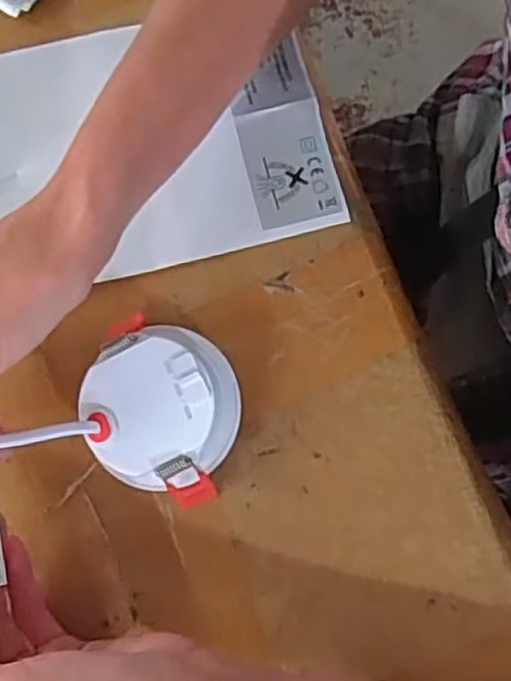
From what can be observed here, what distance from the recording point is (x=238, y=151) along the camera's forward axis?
1.194 feet

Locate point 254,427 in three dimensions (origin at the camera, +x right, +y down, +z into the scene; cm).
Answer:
(0.0, 4.0, 33.6)

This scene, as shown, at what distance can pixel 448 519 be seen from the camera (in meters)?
0.329

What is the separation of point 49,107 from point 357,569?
0.879 ft

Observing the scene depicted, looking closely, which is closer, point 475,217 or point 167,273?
point 167,273

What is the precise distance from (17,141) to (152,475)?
181 millimetres

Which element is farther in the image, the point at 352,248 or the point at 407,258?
the point at 407,258

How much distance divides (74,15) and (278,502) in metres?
0.264

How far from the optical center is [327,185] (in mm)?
361

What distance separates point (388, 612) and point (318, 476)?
2.63 inches

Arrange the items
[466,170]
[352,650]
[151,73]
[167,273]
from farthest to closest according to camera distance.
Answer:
[466,170], [167,273], [352,650], [151,73]

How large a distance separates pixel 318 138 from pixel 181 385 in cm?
14.6

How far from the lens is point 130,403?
31.1 centimetres

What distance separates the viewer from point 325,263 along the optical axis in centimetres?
35.4

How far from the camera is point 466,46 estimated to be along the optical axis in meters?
1.305

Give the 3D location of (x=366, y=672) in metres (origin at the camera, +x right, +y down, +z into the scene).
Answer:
(0.048, 0.145, 0.314)

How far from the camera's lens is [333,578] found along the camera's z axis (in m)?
0.324

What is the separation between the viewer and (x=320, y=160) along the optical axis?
0.364 meters

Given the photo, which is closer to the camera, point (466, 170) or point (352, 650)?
point (352, 650)

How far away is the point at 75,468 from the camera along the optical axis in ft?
1.084

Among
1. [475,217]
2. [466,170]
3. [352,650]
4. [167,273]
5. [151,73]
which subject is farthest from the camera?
[466,170]

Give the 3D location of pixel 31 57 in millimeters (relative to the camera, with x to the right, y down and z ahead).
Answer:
(-113, -142, 375)

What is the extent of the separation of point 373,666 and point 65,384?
187mm
